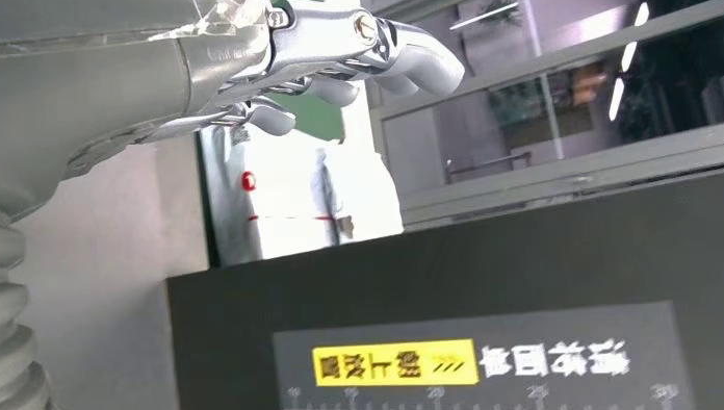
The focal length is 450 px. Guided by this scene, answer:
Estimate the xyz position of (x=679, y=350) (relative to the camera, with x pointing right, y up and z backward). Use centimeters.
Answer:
(12.1, -5.6, -17.7)

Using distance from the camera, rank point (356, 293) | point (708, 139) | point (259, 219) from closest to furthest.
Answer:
point (356, 293), point (259, 219), point (708, 139)

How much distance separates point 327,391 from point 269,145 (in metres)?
0.252

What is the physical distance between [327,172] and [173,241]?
0.634 ft

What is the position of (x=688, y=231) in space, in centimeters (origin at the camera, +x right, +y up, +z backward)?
(12.4, -1.0, -17.8)

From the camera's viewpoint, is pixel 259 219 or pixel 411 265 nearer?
pixel 411 265

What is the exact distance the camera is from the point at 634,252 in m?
0.185

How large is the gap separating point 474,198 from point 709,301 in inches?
90.57

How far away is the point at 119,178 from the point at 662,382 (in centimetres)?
30.8

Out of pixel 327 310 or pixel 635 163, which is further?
pixel 635 163

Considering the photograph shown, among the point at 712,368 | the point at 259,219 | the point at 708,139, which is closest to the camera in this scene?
the point at 712,368

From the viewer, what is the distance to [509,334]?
0.203 metres

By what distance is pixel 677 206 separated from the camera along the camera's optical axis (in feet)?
0.591

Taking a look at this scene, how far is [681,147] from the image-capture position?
2105 mm

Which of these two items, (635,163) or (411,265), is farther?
(635,163)

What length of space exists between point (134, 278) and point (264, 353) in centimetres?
9.9

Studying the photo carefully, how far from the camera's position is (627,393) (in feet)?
0.599

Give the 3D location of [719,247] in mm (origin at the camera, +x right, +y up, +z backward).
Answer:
(133, -16, -174)

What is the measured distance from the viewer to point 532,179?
2.314 metres

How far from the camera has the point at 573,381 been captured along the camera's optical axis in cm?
19.1

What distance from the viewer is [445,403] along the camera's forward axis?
21.3 centimetres

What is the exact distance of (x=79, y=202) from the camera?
25.4 centimetres

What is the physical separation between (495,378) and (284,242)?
0.241 m
